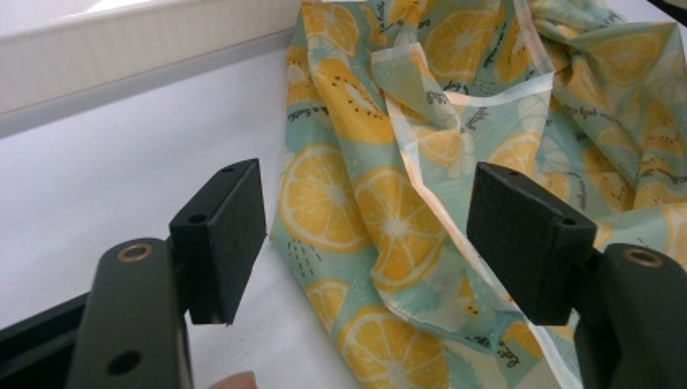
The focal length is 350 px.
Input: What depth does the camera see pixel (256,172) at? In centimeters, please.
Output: Approximately 10.2 centimeters.
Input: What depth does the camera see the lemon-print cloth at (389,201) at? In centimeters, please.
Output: Approximately 14.0 centimeters.
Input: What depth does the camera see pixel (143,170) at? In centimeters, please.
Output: Approximately 16.2 centimeters.
